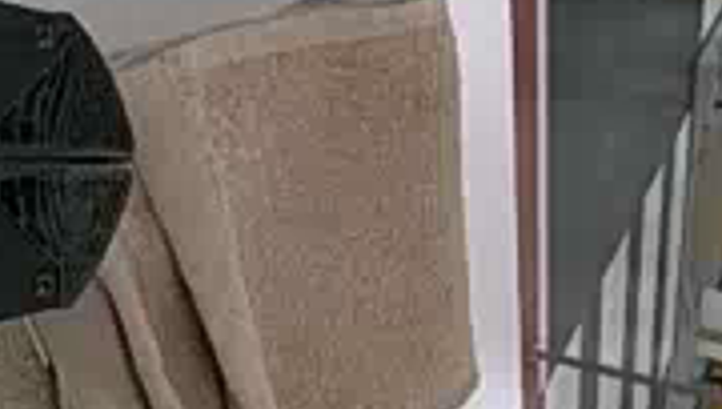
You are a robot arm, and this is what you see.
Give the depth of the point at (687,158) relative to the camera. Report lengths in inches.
Somewhere near 264.5 in.
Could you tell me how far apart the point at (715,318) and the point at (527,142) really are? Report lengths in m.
I'd say 5.037 m.
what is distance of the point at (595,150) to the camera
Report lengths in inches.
Depth: 165.2 in.
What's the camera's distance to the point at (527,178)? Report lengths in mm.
Its depth is about 3290 mm.
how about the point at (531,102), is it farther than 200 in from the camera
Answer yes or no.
no
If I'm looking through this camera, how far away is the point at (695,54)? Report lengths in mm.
I'd say 6490 mm.
